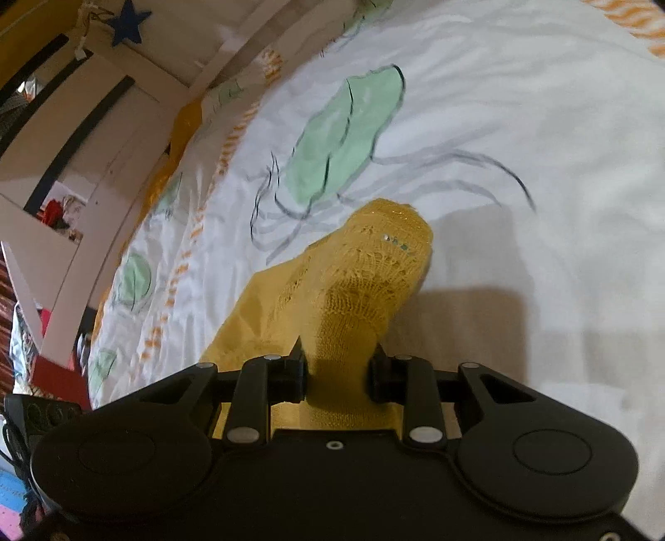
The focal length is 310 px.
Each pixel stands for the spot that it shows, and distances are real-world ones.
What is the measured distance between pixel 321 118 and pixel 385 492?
46.7cm

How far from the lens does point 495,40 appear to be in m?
0.21

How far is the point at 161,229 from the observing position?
2.240ft

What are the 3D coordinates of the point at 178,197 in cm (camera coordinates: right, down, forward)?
(-40.1, -19.2, 70.0)

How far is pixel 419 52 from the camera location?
0.974 feet

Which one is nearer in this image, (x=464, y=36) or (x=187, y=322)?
(x=464, y=36)

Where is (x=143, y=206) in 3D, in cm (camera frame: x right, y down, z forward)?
(-66.0, -22.9, 89.5)

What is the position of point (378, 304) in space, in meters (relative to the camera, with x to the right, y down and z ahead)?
(0.016, 0.012, 0.116)

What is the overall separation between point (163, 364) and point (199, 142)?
644 millimetres

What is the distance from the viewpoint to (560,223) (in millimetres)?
127

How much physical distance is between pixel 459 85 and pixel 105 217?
1071mm

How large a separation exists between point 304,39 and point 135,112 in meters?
0.71

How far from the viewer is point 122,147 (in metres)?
0.88

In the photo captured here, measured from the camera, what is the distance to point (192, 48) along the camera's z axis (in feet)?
2.93

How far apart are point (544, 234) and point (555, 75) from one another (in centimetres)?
14.3

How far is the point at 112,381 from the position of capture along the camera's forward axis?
0.49m

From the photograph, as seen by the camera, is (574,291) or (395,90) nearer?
(574,291)

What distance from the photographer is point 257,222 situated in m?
0.41

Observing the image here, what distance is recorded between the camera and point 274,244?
34.7 centimetres

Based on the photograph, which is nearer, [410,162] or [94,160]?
[410,162]

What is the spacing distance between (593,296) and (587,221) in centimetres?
4.0

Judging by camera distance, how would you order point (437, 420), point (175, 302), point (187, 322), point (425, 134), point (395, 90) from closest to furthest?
point (437, 420) → point (425, 134) → point (395, 90) → point (187, 322) → point (175, 302)

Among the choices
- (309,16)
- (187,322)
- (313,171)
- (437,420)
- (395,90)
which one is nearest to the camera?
(437,420)
